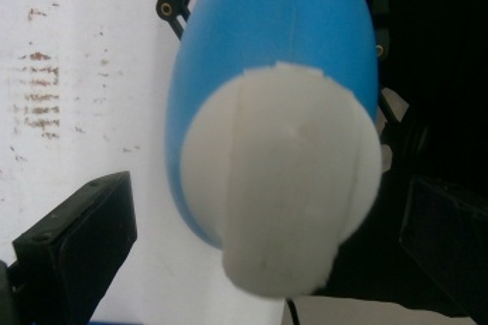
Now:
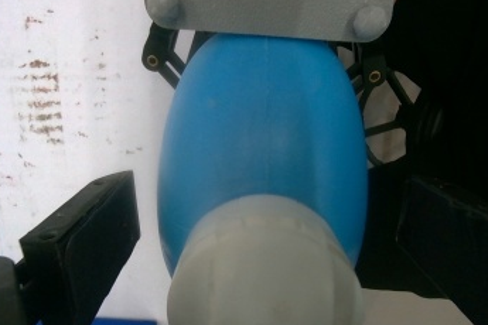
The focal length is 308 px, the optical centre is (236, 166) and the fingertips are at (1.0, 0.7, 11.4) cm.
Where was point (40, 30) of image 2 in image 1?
[43, 23]
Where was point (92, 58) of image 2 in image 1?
[95, 54]
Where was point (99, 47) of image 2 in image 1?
[103, 43]
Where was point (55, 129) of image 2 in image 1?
[52, 123]
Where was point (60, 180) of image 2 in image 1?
[52, 175]
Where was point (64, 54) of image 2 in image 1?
[66, 48]
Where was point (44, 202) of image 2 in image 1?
[34, 198]
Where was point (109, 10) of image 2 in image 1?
[116, 8]
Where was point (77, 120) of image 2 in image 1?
[74, 115]
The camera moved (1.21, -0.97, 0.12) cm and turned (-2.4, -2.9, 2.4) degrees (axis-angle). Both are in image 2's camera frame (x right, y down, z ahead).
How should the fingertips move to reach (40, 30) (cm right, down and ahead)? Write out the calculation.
In image 1: (43, 23)
Lens distortion: small
With the camera's turn undone = (43, 23) rotated by (2.4, 2.9, -2.4) degrees = (55, 20)
Shift in x = 55 - 40 = 15 px
Pixels from centre = 55 - 236 = -181 px
Depth = (focal length × move right - pixels from centre × move ahead) / shift = (308 × 1.21 - (-181) × 0.12) / 15 = (372.68 - (-21.72)) / 15 = 394.4 / 15 = 26.3 cm
Right of the camera ≈ -17.0 cm
Down from the camera ≈ -11.8 cm
From the fingertips = (right, down, depth) - fingertips = (-17.0, -11.8, 26.3) - (1.0, 0.7, 11.4) = (-18.0, -12.5, 14.9) cm
If I closed now, would that point be between the fingertips? no
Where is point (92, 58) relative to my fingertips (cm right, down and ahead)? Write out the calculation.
In image 1: (95, 54)
Lens distortion: small
With the camera's turn undone = (95, 54) rotated by (2.4, 2.9, -2.4) degrees = (107, 48)
Shift in x = 107 - 92 = 15 px
Pixels from centre = 107 - 236 = -129 px
Depth = (focal length × move right - pixels from centre × move ahead) / shift = (308 × 1.21 - (-129) × 0.12) / 15 = (372.68 - (-15.48)) / 15 = 388.16 / 15 = 25.9 cm
Right of the camera = (x - centre x) × depth / focal length = (92 - 236) × 25.9 / 308 = -12.1 cm
Down from the camera = (y - centre y) × depth / focal length = (58 - 166) × 25.9 / 308 = -9.1 cm
From the fingertips = (right, down, depth) - fingertips = (-12.1, -9.1, 25.9) - (1.0, 0.7, 11.4) = (-13.1, -9.8, 14.5) cm
If I closed now, would that point be between the fingertips? no
